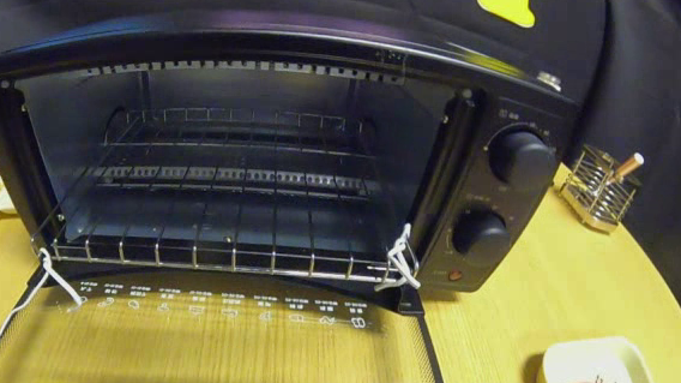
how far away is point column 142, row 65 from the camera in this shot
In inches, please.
I'd estimate 6.6 in.
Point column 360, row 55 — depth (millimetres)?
Its depth is about 182 mm.
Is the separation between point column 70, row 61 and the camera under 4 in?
No
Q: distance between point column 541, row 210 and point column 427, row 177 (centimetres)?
Around 34.5 cm, point to point.
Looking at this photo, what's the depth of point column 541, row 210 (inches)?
Looks like 19.5 in.
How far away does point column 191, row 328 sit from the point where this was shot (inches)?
Somewhere near 8.9 in.
